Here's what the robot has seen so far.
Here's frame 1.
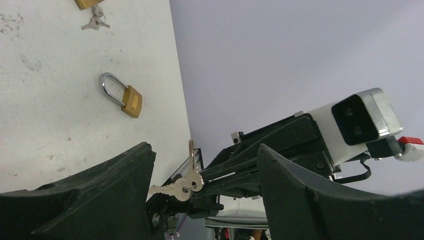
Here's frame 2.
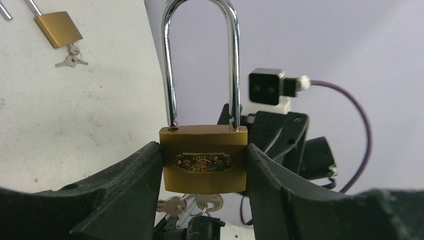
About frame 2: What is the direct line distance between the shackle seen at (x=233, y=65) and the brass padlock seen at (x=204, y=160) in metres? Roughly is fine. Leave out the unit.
0.06
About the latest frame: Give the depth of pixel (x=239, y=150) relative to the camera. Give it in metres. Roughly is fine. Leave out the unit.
0.14
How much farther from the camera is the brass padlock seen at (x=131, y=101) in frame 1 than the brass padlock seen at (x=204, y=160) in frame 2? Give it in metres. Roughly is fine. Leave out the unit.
0.31
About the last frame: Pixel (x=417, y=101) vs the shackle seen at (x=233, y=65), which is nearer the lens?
shackle seen at (x=233, y=65)
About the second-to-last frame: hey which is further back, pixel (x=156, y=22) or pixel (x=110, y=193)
pixel (x=156, y=22)
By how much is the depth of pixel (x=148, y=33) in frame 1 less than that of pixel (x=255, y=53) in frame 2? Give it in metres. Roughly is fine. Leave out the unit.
0.17
